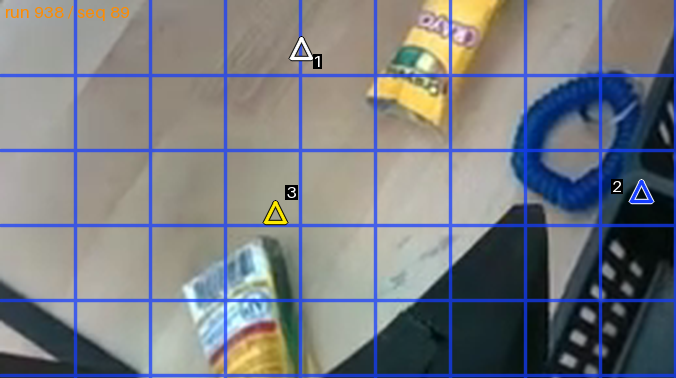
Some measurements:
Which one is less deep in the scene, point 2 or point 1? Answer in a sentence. The closer one is point 2.
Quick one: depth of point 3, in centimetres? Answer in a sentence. It's 33.3 centimeters away.
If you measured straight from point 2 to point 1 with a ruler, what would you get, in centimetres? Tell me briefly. Looks like 16.7 centimeters.
